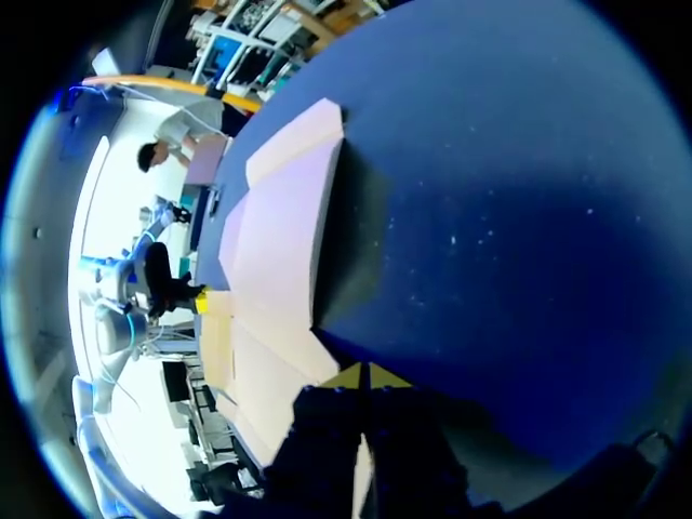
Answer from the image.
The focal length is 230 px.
Point <297, 265> and the cardboard at <280, 237> sit about 4 cm from each other.
Point <423, 164> has a depth from the camera of 10 cm.
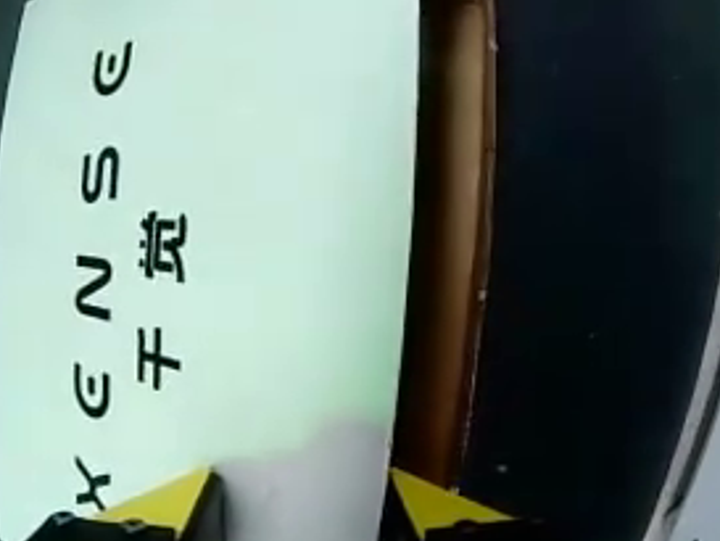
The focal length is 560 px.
The brown side wall at <449, 207> and point <185, 222> sit about 7 cm from each other.
Point <399, 38> has a depth from the camera of 8 cm.
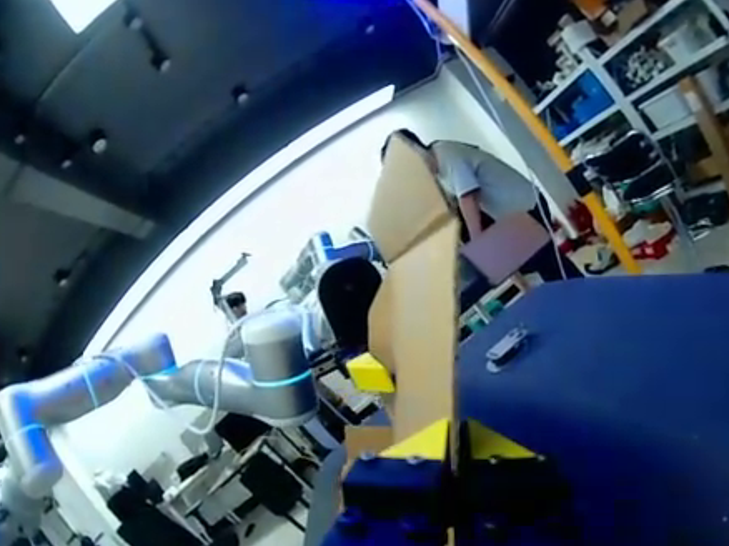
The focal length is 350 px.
Point <328, 84> and point <167, 232> sit about 222 cm from each other.
Point <313, 22> has a depth from the camera of 260 cm.
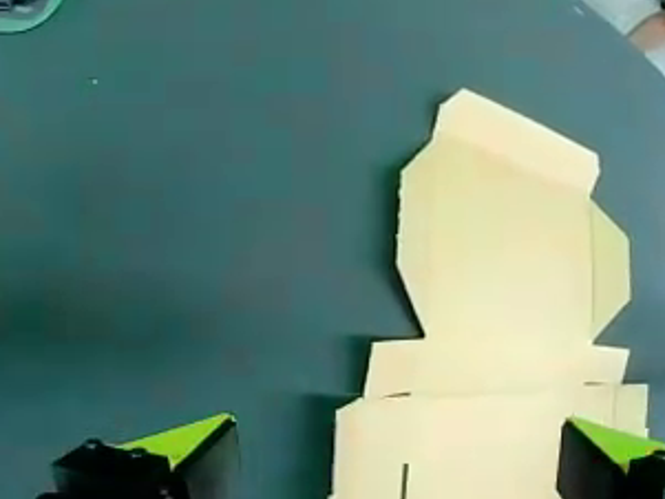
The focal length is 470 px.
Point <597, 175> and point <127, 248> sit about 41 cm from each other.
Point <122, 431> has a depth from the camera of 21 cm.
